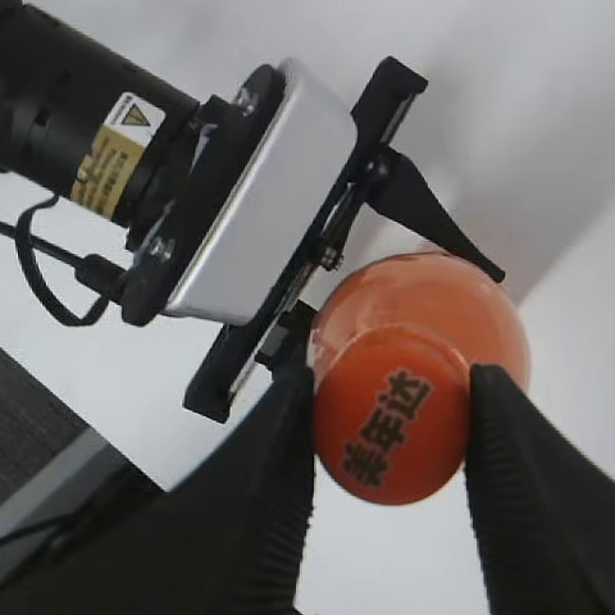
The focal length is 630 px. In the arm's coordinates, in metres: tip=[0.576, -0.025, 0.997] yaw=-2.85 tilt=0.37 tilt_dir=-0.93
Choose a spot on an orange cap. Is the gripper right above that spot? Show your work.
Orange cap: at (391, 429)
Spot straight below the gripper: (393, 416)
Gap right in the picture: about 0.000 m
Gap up in the picture: about 0.001 m
Picture right, in the arm's axes = (cos(yaw), sin(yaw)) = (cos(-2.85), sin(-2.85)) = (-0.958, -0.287)
Picture up, in the arm's axes = (-sin(yaw), cos(yaw)) = (0.287, -0.958)
Move = gap right * picture right + gap up * picture up = 0.000 * (-0.958, -0.287) + 0.001 * (0.287, -0.958) = (0.000, -0.001) m
Goal = tip + move = (0.576, -0.025) + (0.000, -0.001) = (0.576, -0.026) m
Distance to move = sqrt(0.000^2 + (-0.001)^2) = 0.001 m
Lined up (within 0.02 m)? 0.001 < 0.02, so yes
